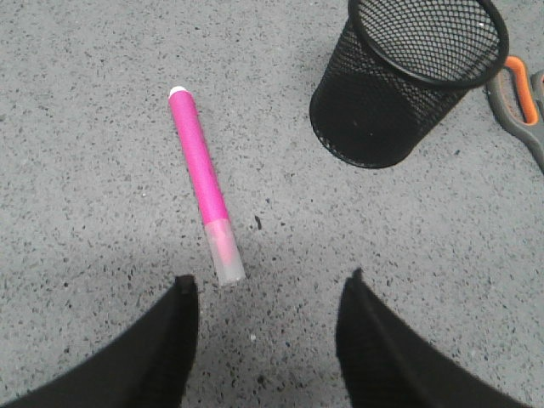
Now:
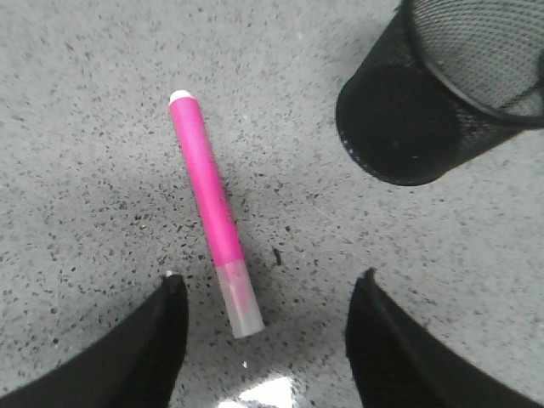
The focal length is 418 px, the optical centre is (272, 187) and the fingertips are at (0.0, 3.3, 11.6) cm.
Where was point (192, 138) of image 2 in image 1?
[187, 125]
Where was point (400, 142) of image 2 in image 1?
[360, 122]
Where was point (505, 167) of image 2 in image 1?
[457, 155]
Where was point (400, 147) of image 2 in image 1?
[359, 126]
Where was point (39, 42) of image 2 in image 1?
[63, 50]
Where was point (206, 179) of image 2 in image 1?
[199, 157]
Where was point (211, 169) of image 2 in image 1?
[203, 149]
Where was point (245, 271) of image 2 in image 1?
[230, 229]
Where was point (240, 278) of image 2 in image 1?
[226, 234]
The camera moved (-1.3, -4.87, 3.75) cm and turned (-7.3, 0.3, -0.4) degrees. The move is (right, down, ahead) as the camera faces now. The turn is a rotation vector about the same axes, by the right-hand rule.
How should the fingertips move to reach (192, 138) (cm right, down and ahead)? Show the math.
Match in image 1: (187, 125)
Lens distortion: small
Without the rotation = (187, 125) rotated by (7.3, -0.3, 0.4) degrees = (183, 68)
Parallax in y = 68 - 138 = -70 px
Pixels from centre = 68 - 187 = -119 px
Depth = (focal length * move down - pixels from centre * move ahead) / parallax = (418 * (-4.87) - (-119) * 3.75) / (-70) = (-2035.66 - (-446.25)) / (-70) = -1589.41 / (-70) = 22.7 cm
Right of the camera = (x - centre x) * depth / focal length = (192 - 272) * 22.7 / 418 = -4.3 cm
Down from the camera = (y - centre y) * depth / focal length = (138 - 187) * 22.7 / 418 = -2.7 cm
From the fingertips = (right, down, depth) - fingertips = (-4.3, -2.7, 22.7) - (0.0, 3.3, 11.6) = (-4.3, -6.0, 11.1) cm
Between the fingers? no
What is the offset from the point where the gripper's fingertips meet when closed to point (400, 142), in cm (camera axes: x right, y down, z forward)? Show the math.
Match in image 1: (360, 122)
Lens distortion: small
Without the rotation = (360, 122) rotated by (7.3, -0.3, 0.4) degrees = (361, 67)
Parallax in y = 67 - 142 = -75 px
Pixels from centre = 67 - 187 = -120 px
Depth = (focal length * move down - pixels from centre * move ahead) / parallax = (418 * (-4.87) - (-120) * 3.75) / (-75) = (-2035.66 - (-450)) / (-75) = -1585.66 / (-75) = 21.1 cm
Right of the camera = (x - centre x) * depth / focal length = (400 - 272) * 21.1 / 418 = 6.5 cm
Down from the camera = (y - centre y) * depth / focal length = (142 - 187) * 21.1 / 418 = -2.3 cm
From the fingertips = (right, down, depth) - fingertips = (6.5, -2.3, 21.1) - (0.0, 3.3, 11.6) = (6.5, -5.6, 9.5) cm
Between the fingers? no
